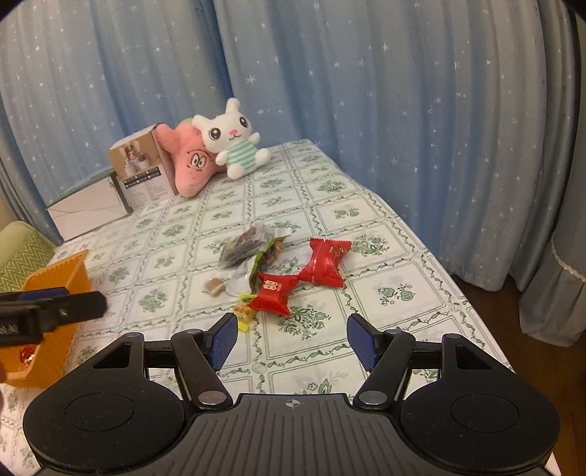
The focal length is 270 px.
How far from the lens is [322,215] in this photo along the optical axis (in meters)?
0.43

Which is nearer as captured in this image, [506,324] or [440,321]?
[440,321]

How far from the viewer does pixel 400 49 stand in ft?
1.90

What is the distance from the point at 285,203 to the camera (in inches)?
18.65

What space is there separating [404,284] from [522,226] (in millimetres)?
966

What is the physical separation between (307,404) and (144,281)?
0.41 metres

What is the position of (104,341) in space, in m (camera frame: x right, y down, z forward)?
(-0.262, 0.122, 0.305)

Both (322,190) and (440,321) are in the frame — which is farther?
(322,190)

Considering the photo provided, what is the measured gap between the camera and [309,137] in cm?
80.9

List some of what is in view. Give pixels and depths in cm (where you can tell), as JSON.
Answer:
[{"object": "carton", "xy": [143, 168], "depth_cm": 58.5}, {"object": "blurred clear wrapper", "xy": [244, 247]}, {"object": "yellow candy", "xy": [244, 311], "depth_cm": 28.9}]

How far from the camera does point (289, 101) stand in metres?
0.71

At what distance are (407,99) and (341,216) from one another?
56.0 centimetres

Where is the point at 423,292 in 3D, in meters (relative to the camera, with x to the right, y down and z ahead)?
(0.141, 0.042, 0.269)

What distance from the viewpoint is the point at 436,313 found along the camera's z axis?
0.801 feet

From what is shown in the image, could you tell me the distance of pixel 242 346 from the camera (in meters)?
0.27

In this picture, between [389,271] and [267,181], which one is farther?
[267,181]

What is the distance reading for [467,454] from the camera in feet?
0.11

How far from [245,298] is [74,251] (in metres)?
0.57
